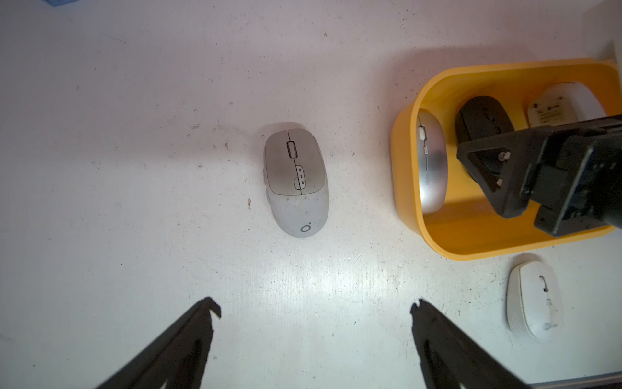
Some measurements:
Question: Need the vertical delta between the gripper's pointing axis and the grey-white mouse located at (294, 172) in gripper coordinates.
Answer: Up 0.008 m.

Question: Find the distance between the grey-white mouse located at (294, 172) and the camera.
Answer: 0.211 m.

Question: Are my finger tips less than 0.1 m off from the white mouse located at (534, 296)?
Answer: Nope.

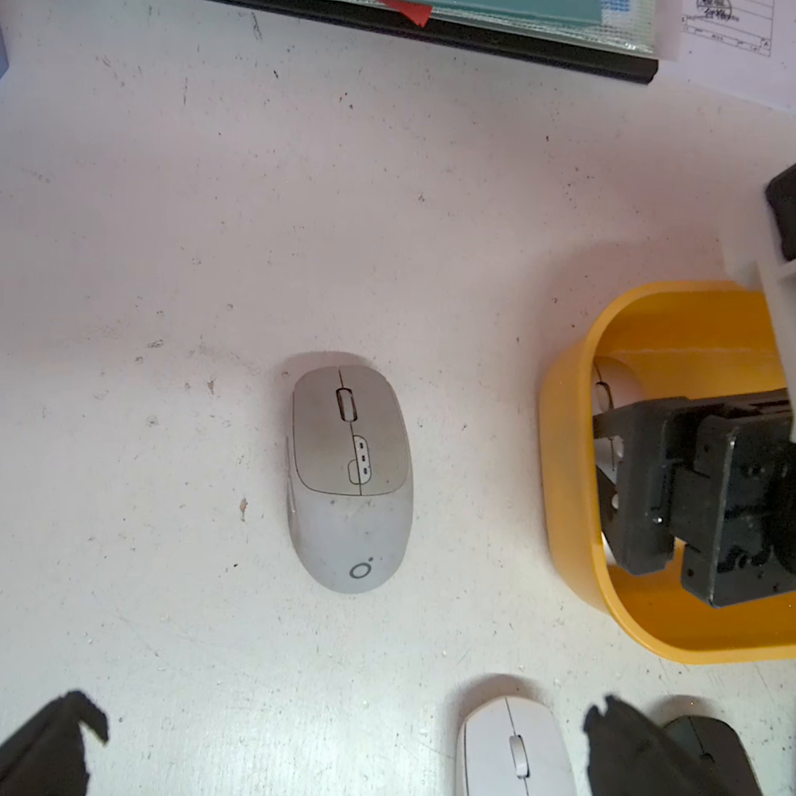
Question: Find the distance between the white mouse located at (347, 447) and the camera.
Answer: 0.260 m.

